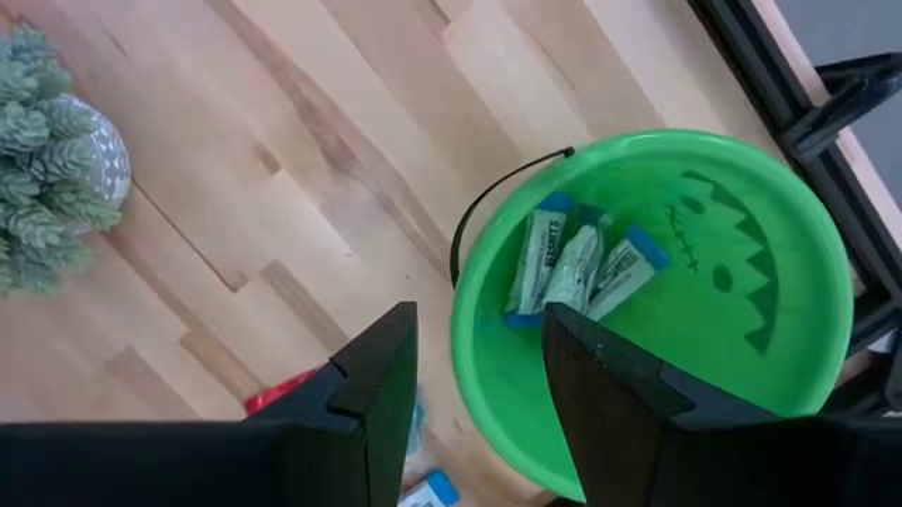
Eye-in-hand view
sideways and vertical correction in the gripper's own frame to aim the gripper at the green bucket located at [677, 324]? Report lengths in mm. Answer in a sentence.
You'd move 128 mm to the right and 84 mm down.
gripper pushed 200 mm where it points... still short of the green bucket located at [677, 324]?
nope
